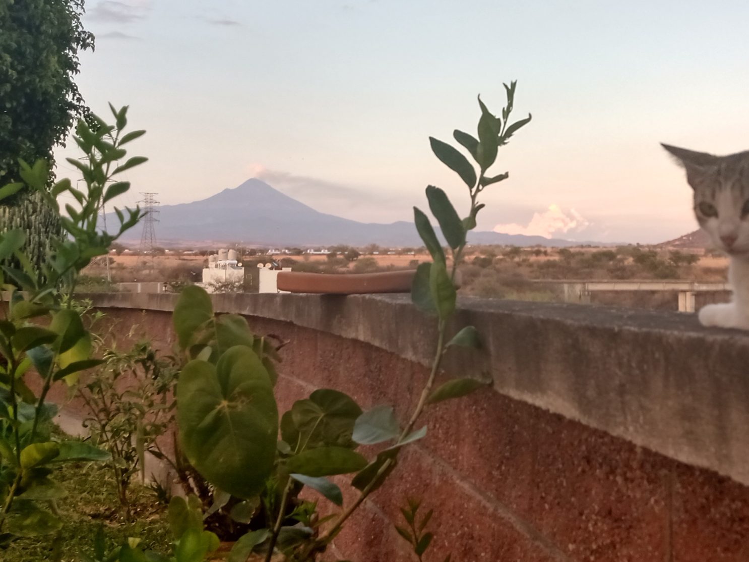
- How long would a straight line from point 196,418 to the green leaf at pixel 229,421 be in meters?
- Around 0.017 m.
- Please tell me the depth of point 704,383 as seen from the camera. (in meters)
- Around 0.514 m.
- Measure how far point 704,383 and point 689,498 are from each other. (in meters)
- Around 0.096 m.
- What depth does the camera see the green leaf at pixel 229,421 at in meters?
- Around 0.575 m.
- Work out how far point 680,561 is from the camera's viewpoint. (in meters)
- Around 0.579 m.
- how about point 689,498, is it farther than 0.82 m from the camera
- No.
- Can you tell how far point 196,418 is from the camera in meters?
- Around 0.571 m.
